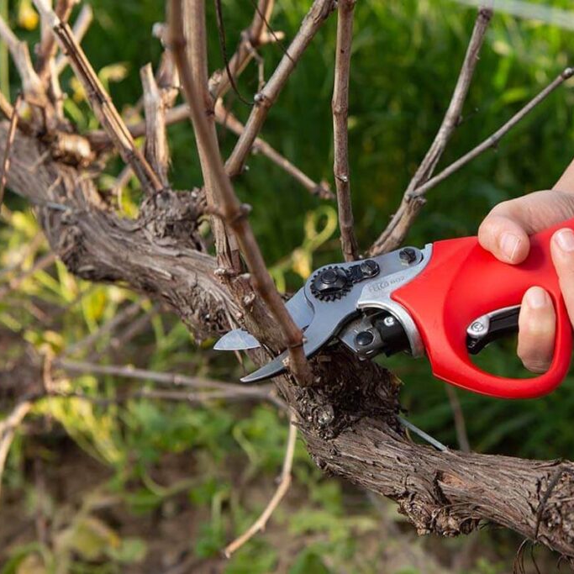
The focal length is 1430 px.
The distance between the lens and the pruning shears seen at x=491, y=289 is 62.2 centimeters.
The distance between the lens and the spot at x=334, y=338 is 59.4 centimeters.
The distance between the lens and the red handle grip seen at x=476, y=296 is 62.0 centimeters.
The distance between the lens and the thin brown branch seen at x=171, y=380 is 83.9 centimeters.
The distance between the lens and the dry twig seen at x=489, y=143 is 68.6 centimeters.
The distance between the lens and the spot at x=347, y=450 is 58.9 centimeters.
